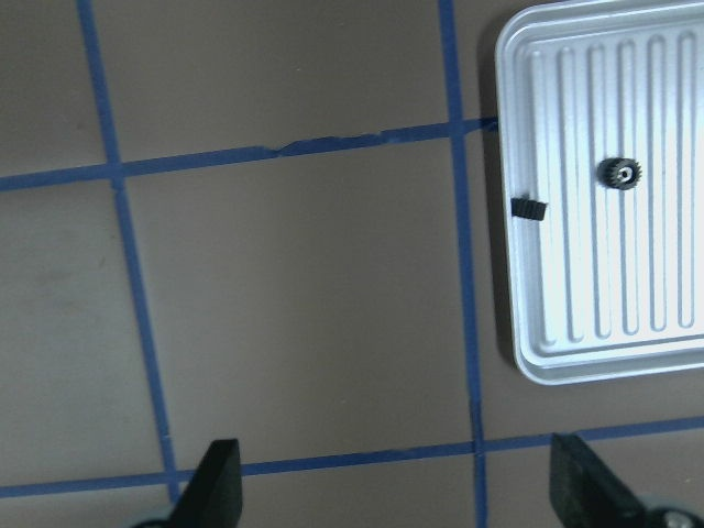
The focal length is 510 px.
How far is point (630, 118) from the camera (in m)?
0.347
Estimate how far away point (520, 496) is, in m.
0.407
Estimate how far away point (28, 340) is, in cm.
38.7
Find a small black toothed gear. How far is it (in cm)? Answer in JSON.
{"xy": [622, 173], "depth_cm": 35.1}
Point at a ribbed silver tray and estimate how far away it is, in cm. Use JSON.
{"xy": [600, 79], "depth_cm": 34.3}
